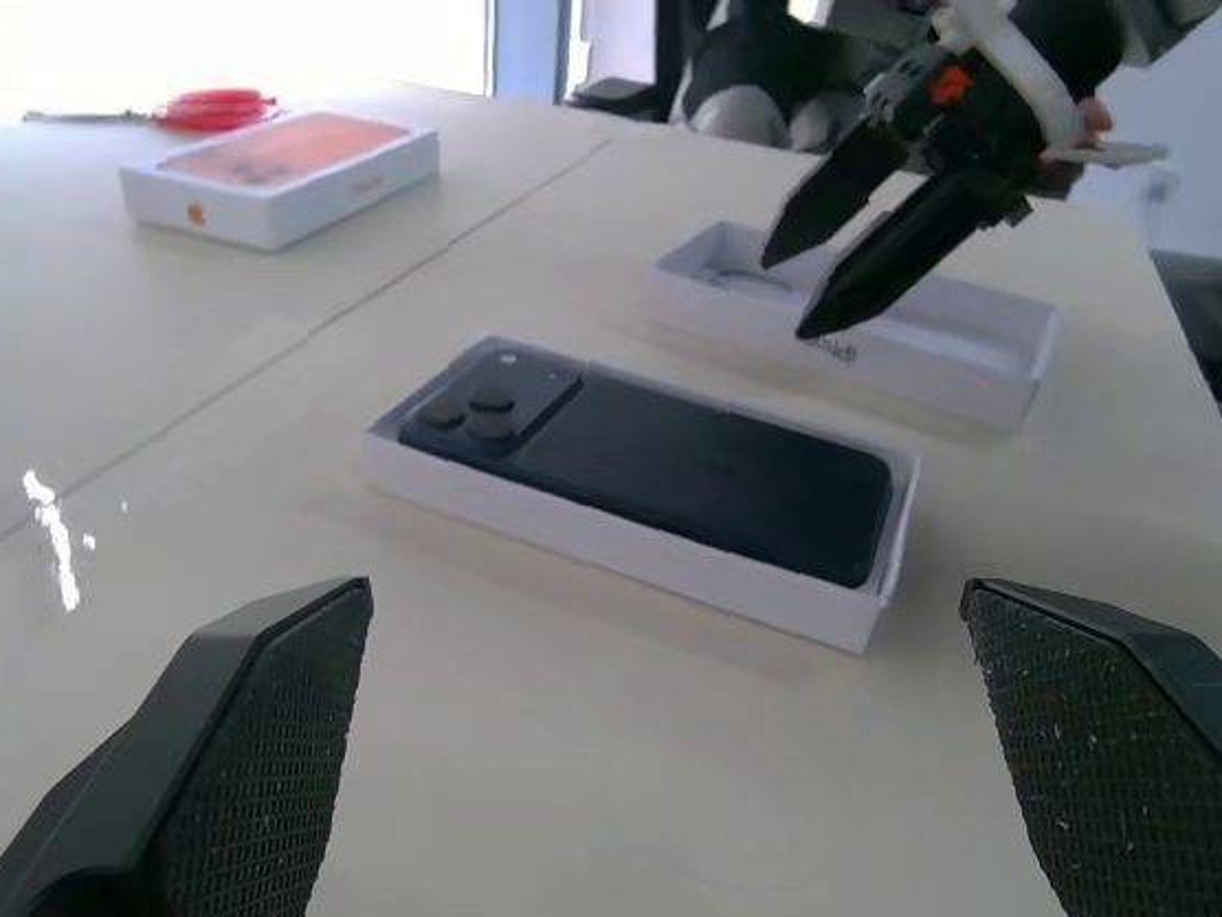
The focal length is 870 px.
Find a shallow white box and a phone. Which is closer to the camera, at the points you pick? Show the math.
Shallow white box: pixel (816, 610), depth ≈ 24.2 cm
Phone: pixel (732, 482), depth ≈ 27.1 cm
Compare the depths: 24.2 < 27.1
Closer to the camera: shallow white box
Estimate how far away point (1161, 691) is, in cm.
6.9
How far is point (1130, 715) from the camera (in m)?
0.072
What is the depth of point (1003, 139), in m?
0.277
